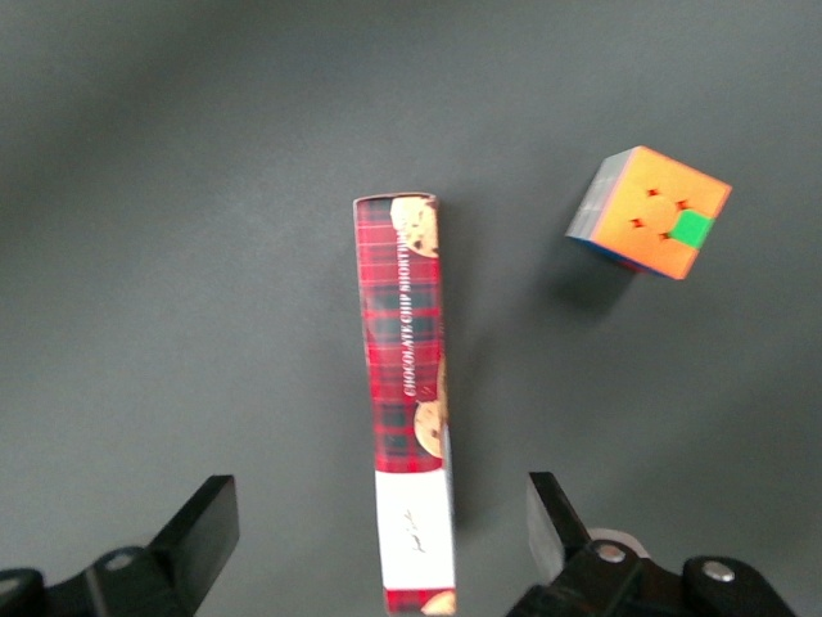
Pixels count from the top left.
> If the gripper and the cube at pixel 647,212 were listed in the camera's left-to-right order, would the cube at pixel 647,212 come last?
yes
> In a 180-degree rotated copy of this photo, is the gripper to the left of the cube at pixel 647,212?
no
